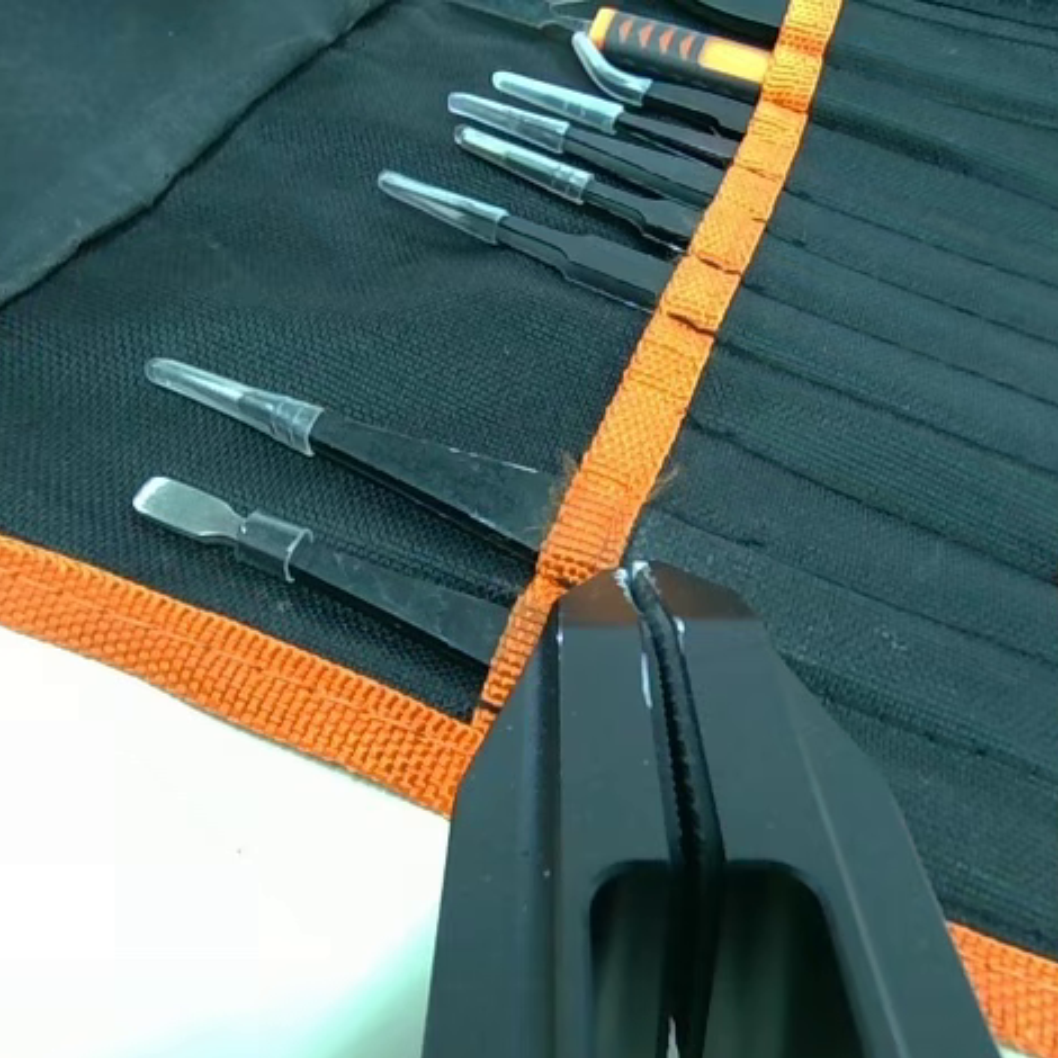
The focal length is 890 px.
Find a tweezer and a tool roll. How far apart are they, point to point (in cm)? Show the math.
Tweezer: at (599, 264), depth ≈ 13.6 cm
Tool roll: at (874, 422), depth ≈ 12.2 cm
Difference in the image plane ≈ 4.5 cm
Depth difference = 13.6 - 12.2 = 1.4 cm
Distance = sqrt(difference in the image plane^2 + depth difference^2) = sqrt(4.5^2 + 1.4^2) = 4.7 cm
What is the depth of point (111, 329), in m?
0.122
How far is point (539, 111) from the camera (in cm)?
15.7
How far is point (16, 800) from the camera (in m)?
0.097
